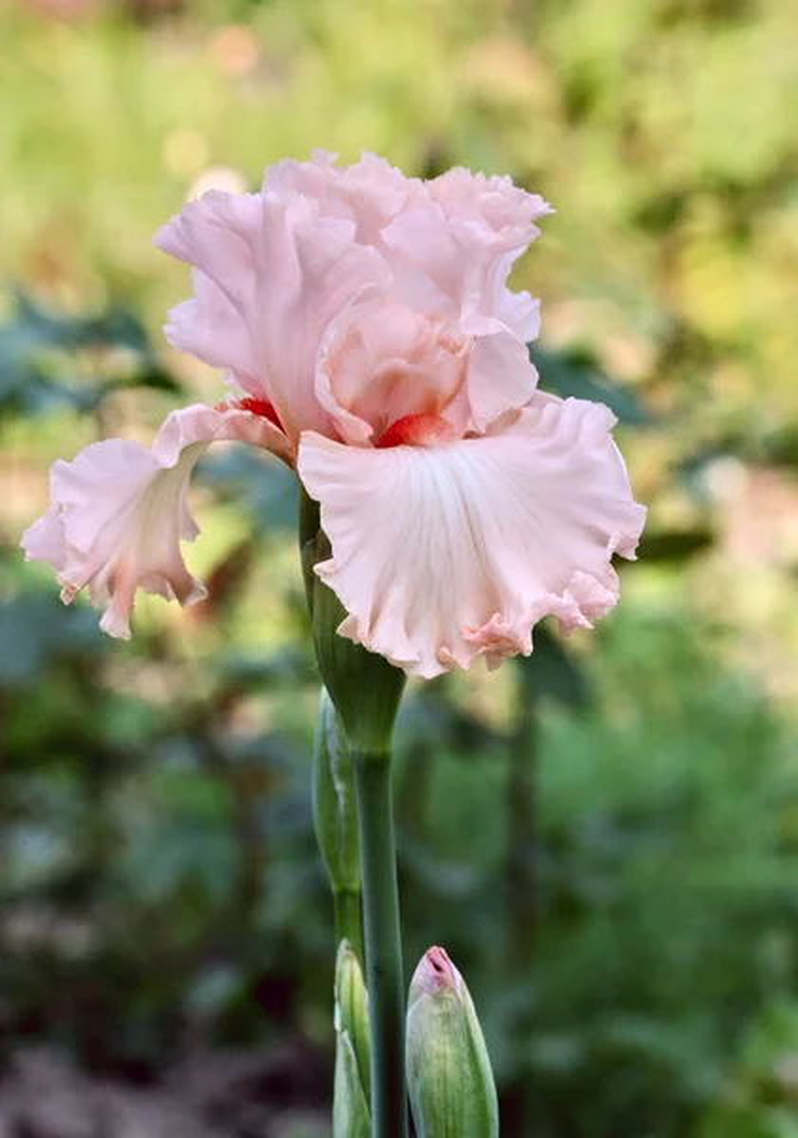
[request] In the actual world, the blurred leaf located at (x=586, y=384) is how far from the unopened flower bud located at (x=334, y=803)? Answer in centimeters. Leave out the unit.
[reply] 39.8
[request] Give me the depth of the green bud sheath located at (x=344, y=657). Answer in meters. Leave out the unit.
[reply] 0.489
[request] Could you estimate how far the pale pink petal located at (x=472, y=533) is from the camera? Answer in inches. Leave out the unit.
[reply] 18.5
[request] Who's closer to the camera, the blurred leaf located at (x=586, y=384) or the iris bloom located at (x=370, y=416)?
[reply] iris bloom
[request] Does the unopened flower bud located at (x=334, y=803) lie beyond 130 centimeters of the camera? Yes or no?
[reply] no
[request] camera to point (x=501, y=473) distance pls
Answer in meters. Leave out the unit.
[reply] 0.478
